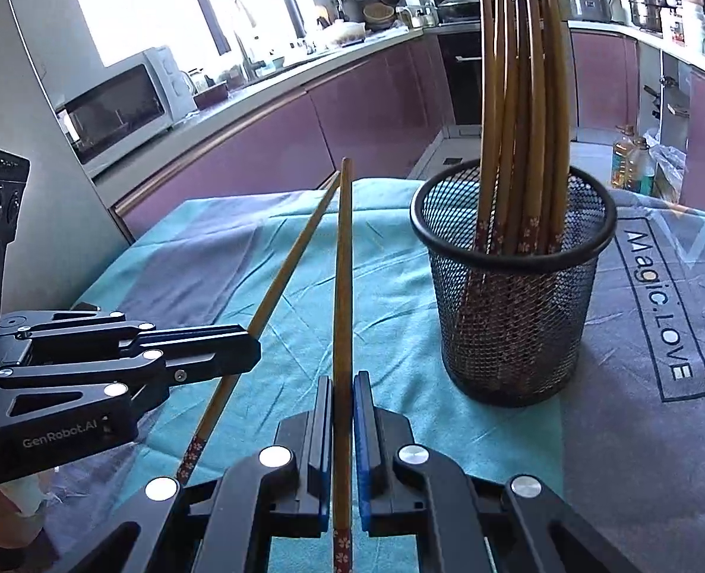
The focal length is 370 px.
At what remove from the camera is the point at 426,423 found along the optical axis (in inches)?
6.65

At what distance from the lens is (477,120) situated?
2.06 m

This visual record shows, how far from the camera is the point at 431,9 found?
6.233 feet

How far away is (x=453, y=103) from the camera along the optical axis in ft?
6.71

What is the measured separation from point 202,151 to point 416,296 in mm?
676

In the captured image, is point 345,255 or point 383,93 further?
point 383,93

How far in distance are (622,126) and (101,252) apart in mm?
2471

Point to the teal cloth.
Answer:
(693, 479)

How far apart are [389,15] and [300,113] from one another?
5.885 ft

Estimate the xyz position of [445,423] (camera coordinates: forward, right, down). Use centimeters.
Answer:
(16.6, 4.6, 6.7)

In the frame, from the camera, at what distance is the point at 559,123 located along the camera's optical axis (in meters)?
0.13

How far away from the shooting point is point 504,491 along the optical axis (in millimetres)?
63

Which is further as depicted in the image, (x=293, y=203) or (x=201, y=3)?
(x=201, y=3)

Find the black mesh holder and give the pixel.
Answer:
[514, 301]

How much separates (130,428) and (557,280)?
0.15 meters

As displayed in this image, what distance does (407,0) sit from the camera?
6.590 feet

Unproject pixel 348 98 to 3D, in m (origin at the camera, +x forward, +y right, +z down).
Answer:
(1.215, -0.011, -0.691)

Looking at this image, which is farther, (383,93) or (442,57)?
(442,57)

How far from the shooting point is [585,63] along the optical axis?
1.45 metres
